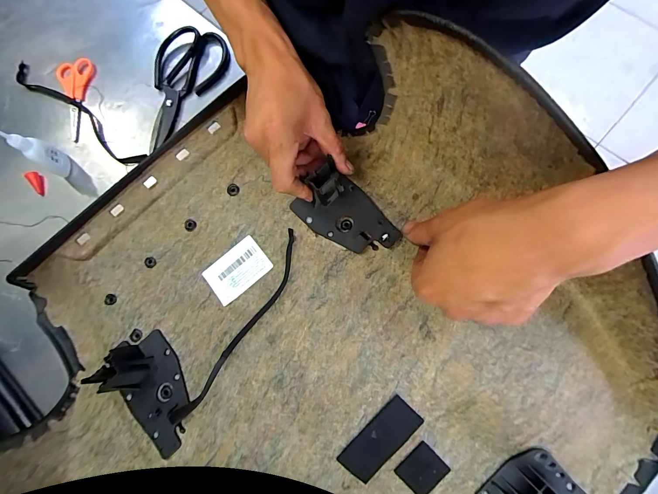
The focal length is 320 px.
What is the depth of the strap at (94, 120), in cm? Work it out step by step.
Edges: (17, 67), (138, 163)
Physical size ≈ 22.3 cm
Size in pixels = √((138 - 17)² + (163 - 67)²) = 154 px
Depth = focal length · physical size / size in pixels = 320 · 22.3 / 154 = 46.3 cm
